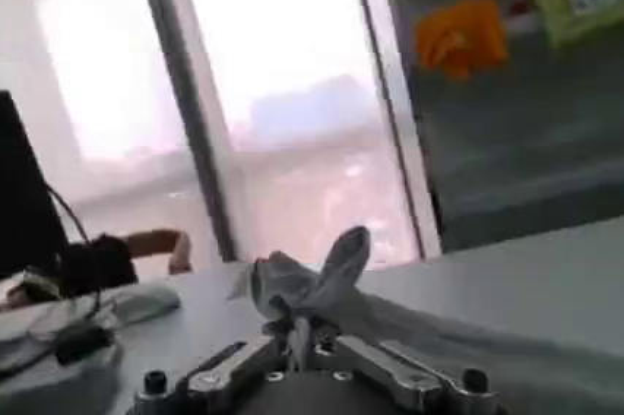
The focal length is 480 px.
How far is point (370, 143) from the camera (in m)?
1.704
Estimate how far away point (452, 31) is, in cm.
104.5
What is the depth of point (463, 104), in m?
1.429
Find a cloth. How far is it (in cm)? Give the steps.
Pixel: (459, 34)
Edges: (448, 7), (474, 69)
Size in the image = sqrt((474 - 448)**2 + (69 - 7)**2) = 67 px
Real size ~ 14.7 cm
Distance = focal length * real size / size in the image = 480 * 14.7 / 67 = 105.3 cm
